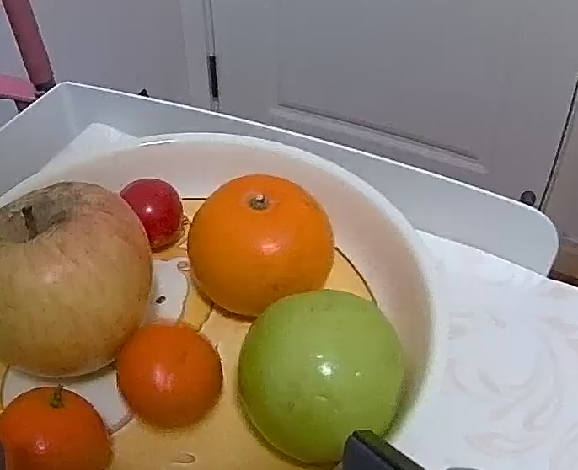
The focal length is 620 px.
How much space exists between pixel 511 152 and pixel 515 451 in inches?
42.76

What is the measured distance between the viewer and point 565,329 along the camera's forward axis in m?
0.26

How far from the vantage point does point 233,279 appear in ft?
0.77

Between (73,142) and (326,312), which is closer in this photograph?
(326,312)

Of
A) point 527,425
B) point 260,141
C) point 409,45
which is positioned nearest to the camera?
point 527,425

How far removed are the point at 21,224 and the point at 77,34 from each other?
91.3 cm

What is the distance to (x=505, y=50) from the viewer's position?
1.08 m

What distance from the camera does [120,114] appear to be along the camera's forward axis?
330mm

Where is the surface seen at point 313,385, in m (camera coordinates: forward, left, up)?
(0.183, -0.008, -0.044)

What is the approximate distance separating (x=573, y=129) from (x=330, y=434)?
1.11m

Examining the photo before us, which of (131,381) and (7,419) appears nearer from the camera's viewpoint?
(7,419)

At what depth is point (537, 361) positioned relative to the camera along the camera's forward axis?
248 millimetres

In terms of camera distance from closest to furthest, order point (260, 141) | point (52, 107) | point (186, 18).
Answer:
point (260, 141) → point (52, 107) → point (186, 18)

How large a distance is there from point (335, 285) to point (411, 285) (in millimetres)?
37

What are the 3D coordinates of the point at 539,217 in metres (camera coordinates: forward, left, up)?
(0.264, -0.112, 0.009)

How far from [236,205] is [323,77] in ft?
3.60

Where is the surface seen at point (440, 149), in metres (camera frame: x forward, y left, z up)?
(1.285, -0.319, 0.180)

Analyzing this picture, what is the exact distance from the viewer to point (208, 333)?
248 millimetres

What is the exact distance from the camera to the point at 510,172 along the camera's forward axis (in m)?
1.24

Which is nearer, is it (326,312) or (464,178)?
(326,312)

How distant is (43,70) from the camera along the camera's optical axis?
473 millimetres

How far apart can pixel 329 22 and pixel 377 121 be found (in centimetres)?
23.4

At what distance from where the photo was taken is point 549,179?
3.971 ft
